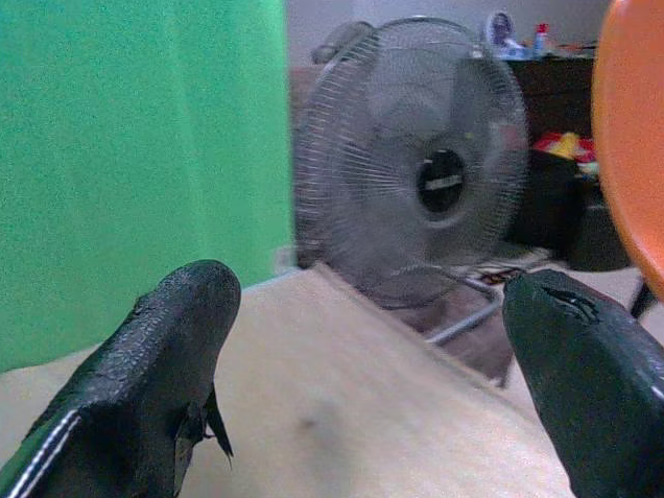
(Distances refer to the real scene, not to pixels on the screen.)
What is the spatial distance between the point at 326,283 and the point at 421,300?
0.400 metres

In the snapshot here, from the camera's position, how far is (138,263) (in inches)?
13.65

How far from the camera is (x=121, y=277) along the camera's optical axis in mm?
343

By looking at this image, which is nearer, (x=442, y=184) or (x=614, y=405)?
(x=614, y=405)

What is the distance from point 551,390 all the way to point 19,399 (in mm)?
358

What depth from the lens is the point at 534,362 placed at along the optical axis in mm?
88

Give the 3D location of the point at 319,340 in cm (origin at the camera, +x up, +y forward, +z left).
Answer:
(-7.5, 35.0, 1.0)

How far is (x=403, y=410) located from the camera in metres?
0.284

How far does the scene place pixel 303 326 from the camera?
36.7 cm

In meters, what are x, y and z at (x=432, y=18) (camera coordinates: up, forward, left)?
(0.321, 0.587, -0.140)

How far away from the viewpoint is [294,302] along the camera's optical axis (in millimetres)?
397

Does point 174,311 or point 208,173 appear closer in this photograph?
point 174,311

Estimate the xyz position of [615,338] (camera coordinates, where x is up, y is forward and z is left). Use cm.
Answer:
(-1.4, 6.8, -4.6)

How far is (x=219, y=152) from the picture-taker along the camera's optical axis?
350 mm

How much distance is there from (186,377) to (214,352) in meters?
0.013

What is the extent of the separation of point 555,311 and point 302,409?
0.234m

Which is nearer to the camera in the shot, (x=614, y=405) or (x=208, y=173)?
(x=614, y=405)

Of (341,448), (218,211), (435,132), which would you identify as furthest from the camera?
(435,132)

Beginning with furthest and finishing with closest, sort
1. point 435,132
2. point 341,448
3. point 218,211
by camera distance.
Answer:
1. point 435,132
2. point 218,211
3. point 341,448

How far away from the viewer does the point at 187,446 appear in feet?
0.240

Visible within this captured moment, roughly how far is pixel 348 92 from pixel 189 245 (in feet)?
1.115

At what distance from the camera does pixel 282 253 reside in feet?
1.376

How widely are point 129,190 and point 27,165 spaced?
0.211 ft
